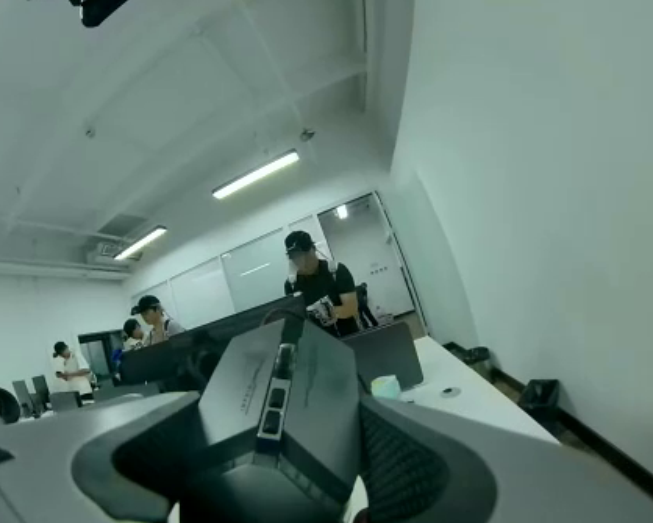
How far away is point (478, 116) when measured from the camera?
1.135 metres

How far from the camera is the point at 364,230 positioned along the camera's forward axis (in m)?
3.528

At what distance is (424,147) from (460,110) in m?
0.687

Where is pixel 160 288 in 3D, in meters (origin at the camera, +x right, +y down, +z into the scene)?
(-3.089, 0.460, 3.704)

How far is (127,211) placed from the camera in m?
3.163

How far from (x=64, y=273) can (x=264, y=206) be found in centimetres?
378.9

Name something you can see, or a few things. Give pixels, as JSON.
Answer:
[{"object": "black mouse", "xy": [261, 512]}]

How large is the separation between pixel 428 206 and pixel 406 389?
6.677 ft

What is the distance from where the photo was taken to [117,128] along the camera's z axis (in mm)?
1851

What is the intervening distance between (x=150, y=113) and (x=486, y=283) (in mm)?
3640

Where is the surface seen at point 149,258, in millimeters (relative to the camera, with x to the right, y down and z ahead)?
(-3401, -119, 3779)

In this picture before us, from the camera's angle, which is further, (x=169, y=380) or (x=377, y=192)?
(x=377, y=192)

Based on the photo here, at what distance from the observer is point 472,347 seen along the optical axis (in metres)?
2.269

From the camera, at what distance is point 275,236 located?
3434 millimetres

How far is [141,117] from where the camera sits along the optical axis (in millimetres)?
1927

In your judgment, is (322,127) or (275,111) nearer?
(275,111)

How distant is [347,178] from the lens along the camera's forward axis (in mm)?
3358

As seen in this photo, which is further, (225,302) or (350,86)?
(225,302)
